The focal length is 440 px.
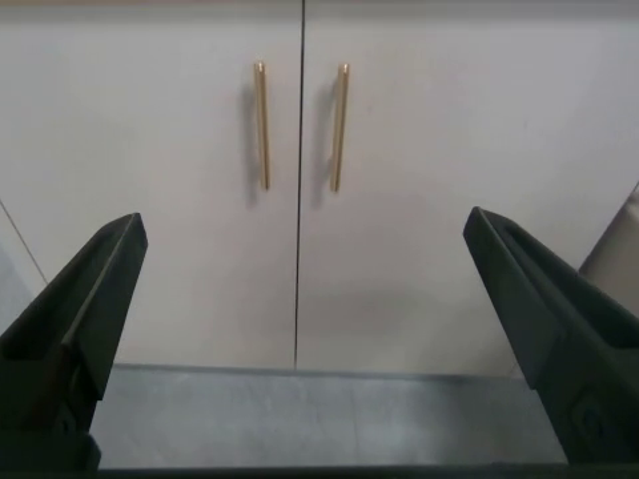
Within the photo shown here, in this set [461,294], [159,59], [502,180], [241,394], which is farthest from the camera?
[241,394]

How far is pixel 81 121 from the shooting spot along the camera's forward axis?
1.534ft

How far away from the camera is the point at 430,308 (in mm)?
729

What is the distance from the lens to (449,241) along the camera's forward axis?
0.622 metres

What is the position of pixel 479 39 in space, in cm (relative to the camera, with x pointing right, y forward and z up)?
(15.0, 42.5, 18.9)

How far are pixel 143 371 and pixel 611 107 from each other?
0.986m

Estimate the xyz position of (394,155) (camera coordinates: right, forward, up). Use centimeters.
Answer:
(8.5, 51.6, 9.8)

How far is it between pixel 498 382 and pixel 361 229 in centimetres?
63.1

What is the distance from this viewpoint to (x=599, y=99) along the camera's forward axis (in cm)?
47.9

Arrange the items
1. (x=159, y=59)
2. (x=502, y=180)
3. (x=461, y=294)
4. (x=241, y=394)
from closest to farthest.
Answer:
(x=159, y=59) < (x=502, y=180) < (x=461, y=294) < (x=241, y=394)

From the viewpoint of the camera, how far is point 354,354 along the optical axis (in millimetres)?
835

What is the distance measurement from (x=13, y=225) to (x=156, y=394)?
0.527 meters

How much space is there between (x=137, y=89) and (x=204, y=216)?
186 millimetres

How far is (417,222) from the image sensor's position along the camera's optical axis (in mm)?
594

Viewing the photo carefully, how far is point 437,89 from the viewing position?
460mm

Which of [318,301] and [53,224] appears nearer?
[53,224]

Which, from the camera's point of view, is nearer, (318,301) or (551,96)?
(551,96)

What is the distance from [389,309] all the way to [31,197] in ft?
1.839

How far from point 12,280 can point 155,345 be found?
0.892 feet

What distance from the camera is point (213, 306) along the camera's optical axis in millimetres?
718

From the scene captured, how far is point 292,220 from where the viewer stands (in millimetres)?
585

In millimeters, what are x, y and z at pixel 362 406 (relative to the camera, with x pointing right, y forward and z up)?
(92, 958, -365)

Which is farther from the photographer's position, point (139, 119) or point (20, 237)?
point (20, 237)
